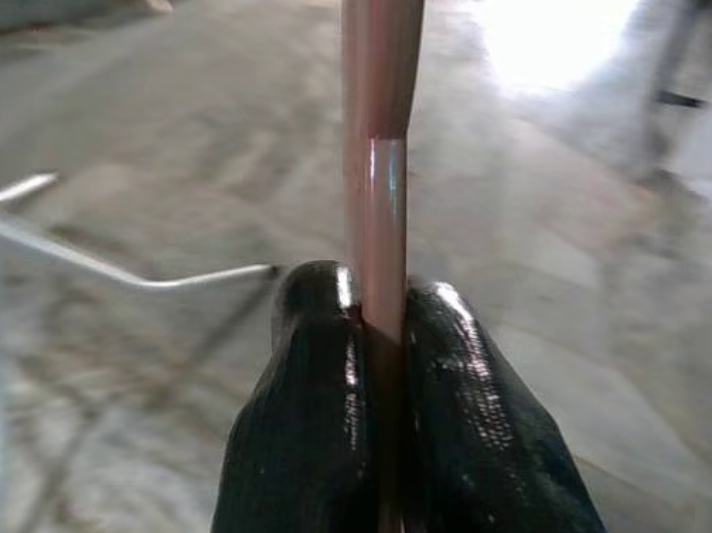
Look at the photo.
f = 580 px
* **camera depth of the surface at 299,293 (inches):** 3.2
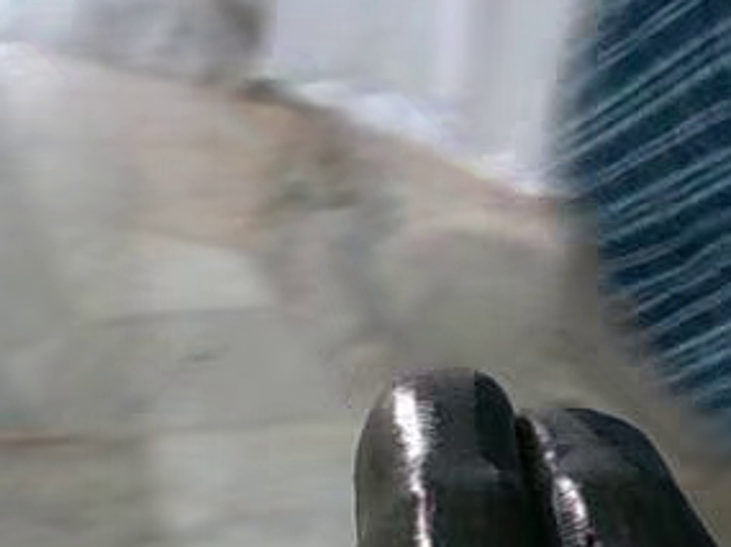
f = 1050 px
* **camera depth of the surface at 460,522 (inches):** 2.6
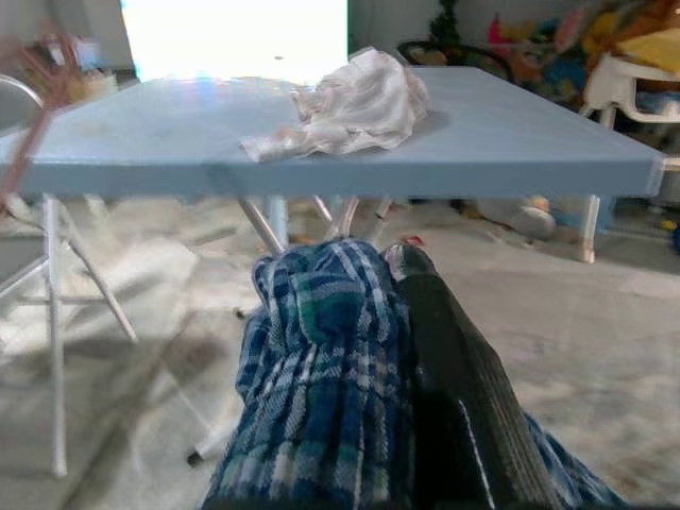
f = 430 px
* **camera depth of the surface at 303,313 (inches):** 2.8
